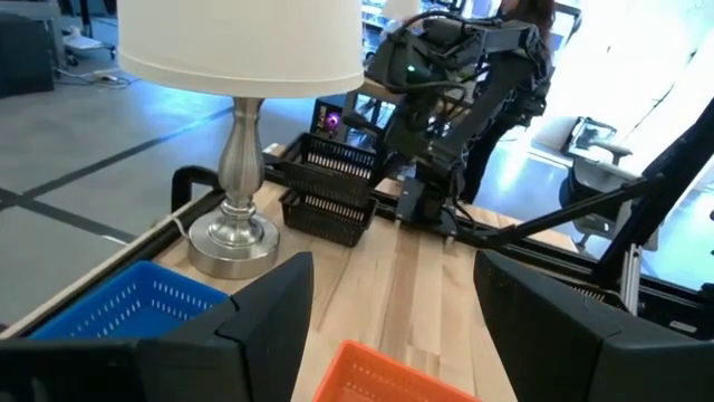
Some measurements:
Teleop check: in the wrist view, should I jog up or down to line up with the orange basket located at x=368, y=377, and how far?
According to the wrist camera, the orange basket sits relative to the claw's center line at 9.4 in down.
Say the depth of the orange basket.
In camera coordinates, the orange basket has a depth of 14.7 in.
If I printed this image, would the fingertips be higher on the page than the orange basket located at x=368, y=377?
Yes.
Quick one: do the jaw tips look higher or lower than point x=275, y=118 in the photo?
In the photo, the jaw tips appear lower than point x=275, y=118.
